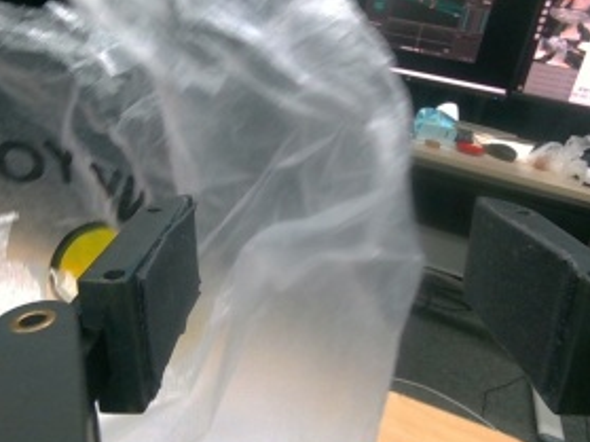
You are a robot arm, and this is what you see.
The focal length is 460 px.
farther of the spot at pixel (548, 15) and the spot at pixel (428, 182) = spot at pixel (548, 15)
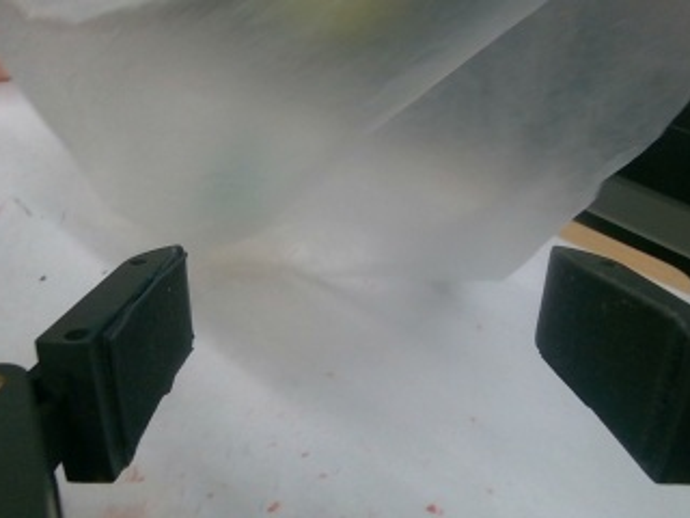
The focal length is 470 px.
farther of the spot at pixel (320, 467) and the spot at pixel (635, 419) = spot at pixel (320, 467)
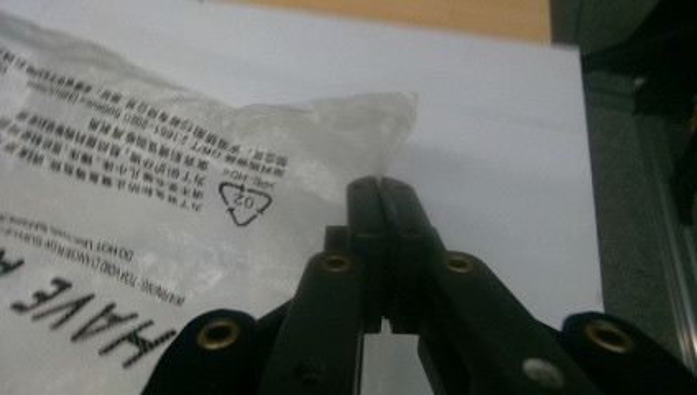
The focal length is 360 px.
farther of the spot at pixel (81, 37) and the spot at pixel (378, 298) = spot at pixel (81, 37)
